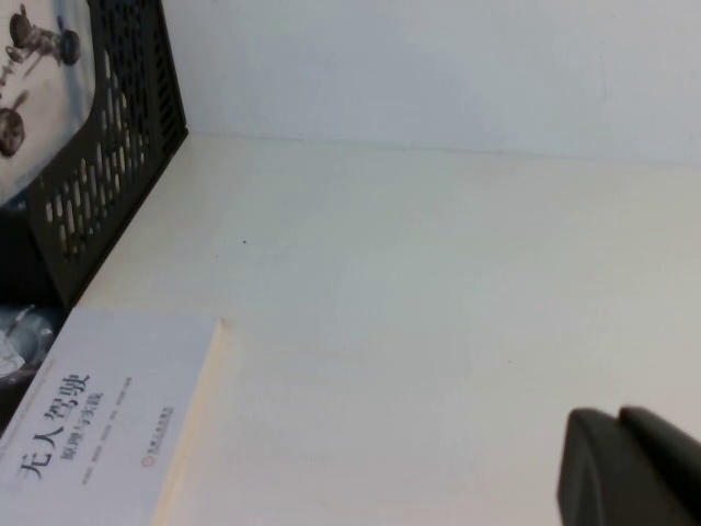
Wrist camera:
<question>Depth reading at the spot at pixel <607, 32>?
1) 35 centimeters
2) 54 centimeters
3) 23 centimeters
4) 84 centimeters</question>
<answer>2</answer>
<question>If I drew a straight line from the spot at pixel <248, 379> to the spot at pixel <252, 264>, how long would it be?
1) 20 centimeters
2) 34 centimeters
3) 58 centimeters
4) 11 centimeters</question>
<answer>4</answer>
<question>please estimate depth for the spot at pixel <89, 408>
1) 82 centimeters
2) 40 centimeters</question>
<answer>2</answer>
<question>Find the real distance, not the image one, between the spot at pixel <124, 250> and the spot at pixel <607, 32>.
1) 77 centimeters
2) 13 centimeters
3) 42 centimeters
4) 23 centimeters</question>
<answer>3</answer>
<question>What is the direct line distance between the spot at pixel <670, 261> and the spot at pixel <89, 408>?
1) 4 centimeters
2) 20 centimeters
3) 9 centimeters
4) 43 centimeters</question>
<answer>4</answer>
